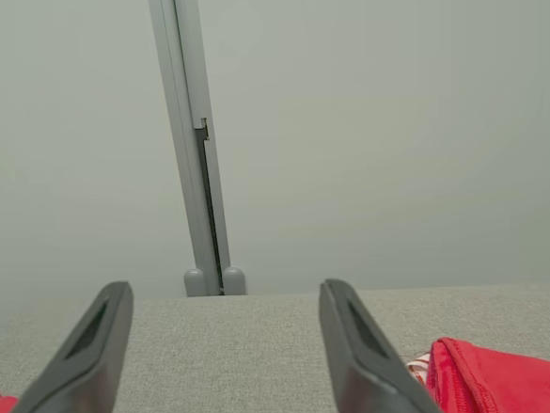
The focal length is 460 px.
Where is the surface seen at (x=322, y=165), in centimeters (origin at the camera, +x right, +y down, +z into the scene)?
(7.4, -6.4, 76.5)

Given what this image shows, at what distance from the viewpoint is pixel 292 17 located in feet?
2.274

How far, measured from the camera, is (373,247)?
0.813 metres

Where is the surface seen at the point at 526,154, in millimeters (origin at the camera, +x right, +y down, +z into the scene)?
(374, -75, 754)

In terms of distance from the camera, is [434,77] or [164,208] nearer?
[434,77]

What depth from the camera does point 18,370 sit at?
14.31 inches

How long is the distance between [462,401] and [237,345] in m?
0.186

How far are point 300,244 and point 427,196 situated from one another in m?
0.216

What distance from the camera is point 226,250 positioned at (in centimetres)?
82.3

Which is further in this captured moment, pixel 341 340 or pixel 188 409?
pixel 188 409

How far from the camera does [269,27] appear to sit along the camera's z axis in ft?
2.289

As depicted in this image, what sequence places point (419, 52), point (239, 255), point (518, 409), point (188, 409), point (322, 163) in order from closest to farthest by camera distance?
point (518, 409)
point (188, 409)
point (419, 52)
point (322, 163)
point (239, 255)

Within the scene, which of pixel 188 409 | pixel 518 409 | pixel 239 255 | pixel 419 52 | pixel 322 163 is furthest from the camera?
pixel 239 255

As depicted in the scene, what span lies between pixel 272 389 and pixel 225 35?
1.764 feet

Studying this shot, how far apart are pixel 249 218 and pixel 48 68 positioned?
1.324 feet

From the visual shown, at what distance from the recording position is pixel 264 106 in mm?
735

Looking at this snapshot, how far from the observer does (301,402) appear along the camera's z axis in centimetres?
31.7

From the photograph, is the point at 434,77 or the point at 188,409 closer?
the point at 188,409

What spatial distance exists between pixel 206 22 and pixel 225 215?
0.991 feet

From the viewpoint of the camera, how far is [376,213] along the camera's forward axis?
791mm

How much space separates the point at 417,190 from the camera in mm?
777

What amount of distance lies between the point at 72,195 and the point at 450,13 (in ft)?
2.128

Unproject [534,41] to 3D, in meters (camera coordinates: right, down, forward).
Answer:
(0.353, -0.223, 0.700)
